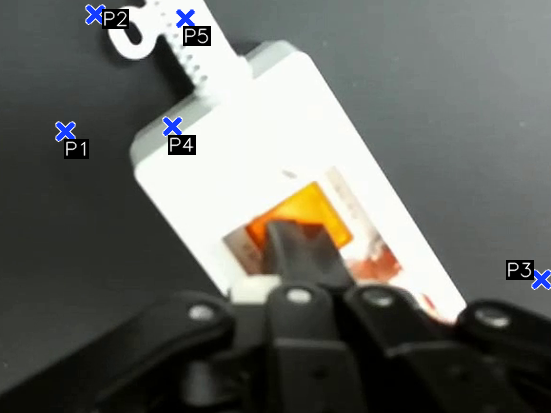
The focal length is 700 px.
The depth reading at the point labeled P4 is 18 centimetres.
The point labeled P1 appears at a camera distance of 19 centimetres.
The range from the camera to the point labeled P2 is 18 centimetres.
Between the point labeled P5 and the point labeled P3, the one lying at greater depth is the point labeled P3.
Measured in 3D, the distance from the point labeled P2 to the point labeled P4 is 4 centimetres.
